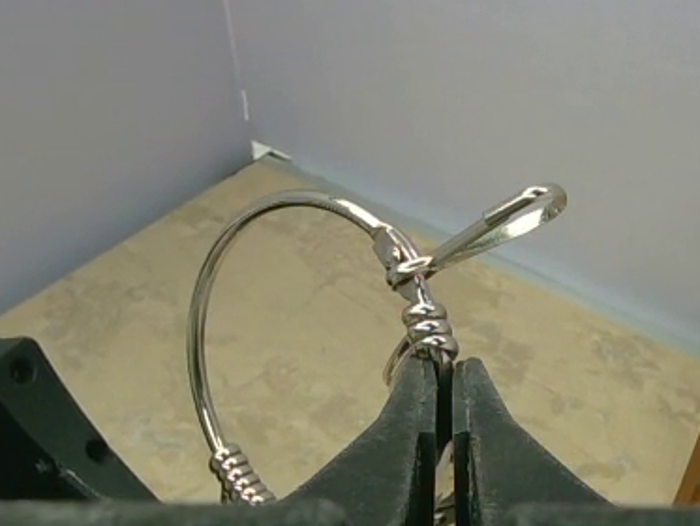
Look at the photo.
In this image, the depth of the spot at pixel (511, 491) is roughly 7.9 centimeters.
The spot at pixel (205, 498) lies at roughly 56.6 centimeters from the camera.
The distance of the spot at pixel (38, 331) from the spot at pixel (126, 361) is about 10.3 centimeters.
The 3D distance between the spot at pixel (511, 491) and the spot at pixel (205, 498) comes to 52.6 centimeters.
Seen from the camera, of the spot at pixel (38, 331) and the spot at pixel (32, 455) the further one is the spot at pixel (38, 331).
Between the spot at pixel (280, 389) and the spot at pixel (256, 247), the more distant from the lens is the spot at pixel (256, 247).
